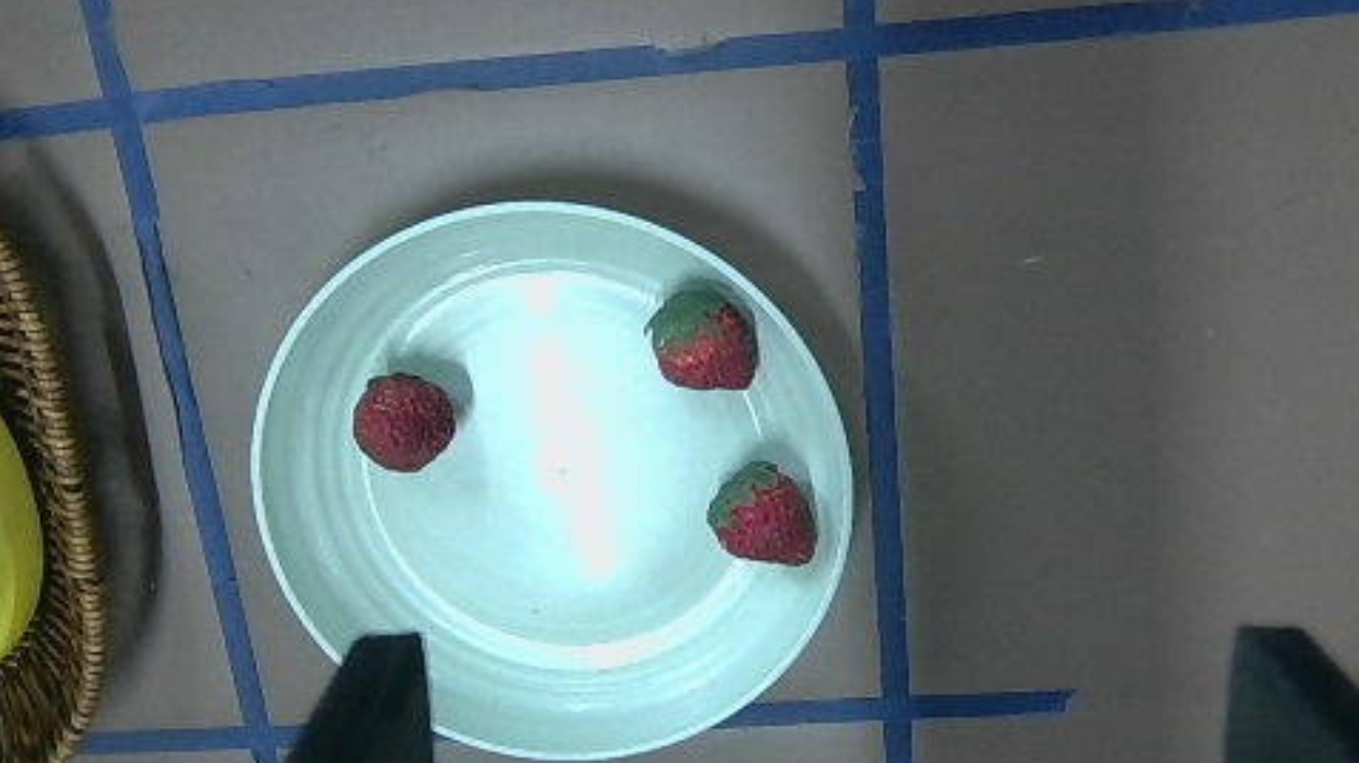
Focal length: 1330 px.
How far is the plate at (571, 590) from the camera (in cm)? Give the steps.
Real size ≈ 19.4 cm
Edge pixels: (308, 307), (802, 648)
Apparent size = √((802 - 308)² + (648 - 307)²) = 600 px
Distance = focal length × real size / apparent size = 1330 × 19.4 / 600 = 43.0 cm
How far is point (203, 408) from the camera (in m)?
0.458
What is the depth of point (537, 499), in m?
0.454
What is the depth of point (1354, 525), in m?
0.445
